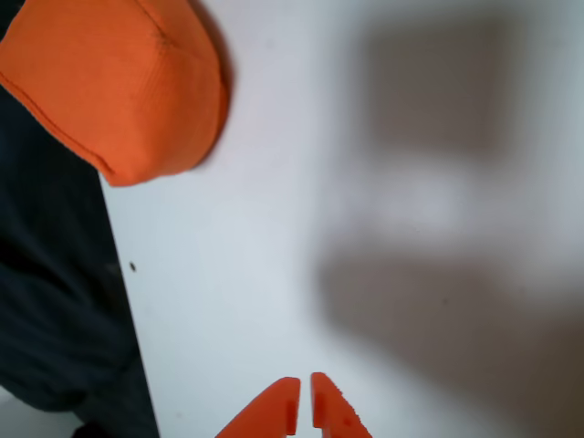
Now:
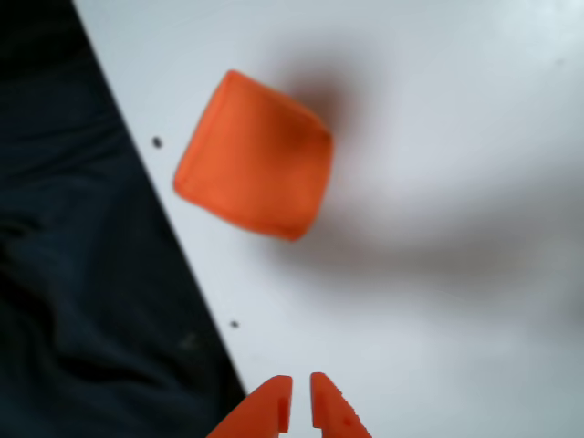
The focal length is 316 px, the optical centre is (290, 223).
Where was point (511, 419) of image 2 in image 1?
out of view
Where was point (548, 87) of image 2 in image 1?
out of view
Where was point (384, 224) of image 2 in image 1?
[302, 253]
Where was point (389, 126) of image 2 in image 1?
[339, 118]
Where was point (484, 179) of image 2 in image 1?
[442, 248]
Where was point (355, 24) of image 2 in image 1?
out of view
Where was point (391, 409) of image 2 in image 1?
out of view
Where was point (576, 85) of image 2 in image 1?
out of view
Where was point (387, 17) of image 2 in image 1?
out of view
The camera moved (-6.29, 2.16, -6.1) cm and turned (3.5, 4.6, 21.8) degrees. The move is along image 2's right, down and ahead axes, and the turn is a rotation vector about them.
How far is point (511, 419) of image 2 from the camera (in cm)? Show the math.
Match in image 1: out of view, so can't triangulate
Depth by eye ≈ 24.3 cm
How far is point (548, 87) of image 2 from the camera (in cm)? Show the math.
Match in image 1: out of view, so can't triangulate
Depth by eye ≈ 15.1 cm
